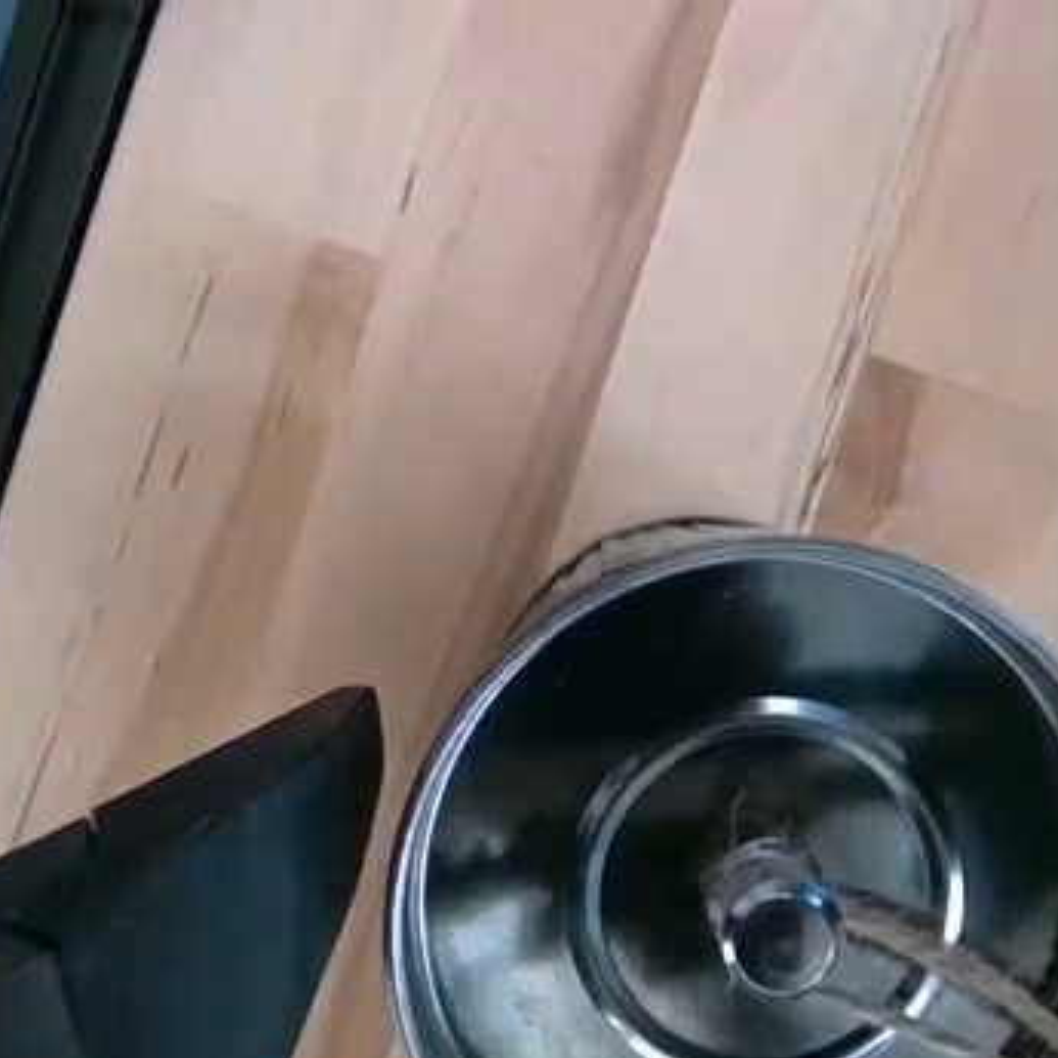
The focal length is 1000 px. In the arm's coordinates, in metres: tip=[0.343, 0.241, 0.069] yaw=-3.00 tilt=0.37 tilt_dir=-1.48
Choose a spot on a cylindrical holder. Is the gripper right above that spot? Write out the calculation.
Cylindrical holder: at (759, 814)
Where the gripper would land: (765, 719)
Error right in the picture ≈ -0.002 m
Error up in the picture ≈ -0.008 m
Picture right, in the arm's axes = (cos(yaw), sin(yaw)) = (cos(-3.00), sin(-3.00)) = (-0.990, -0.141)
Picture up, in the arm's axes = (-sin(yaw), cos(yaw)) = (0.141, -0.990)
Move = error right * picture right + error up * picture up = -0.002 * (-0.990, -0.141) + (-0.008) * (0.141, -0.990) = (0.001, 0.008) m
Target = tip + move = (0.343, 0.241) + (0.001, 0.008) = (0.344, 0.249) m
Length of the move = sqrt(0.001^2 + 0.008^2) = 0.008 m
Lined up (within 0.02 m)? 0.008 < 0.02, so yes
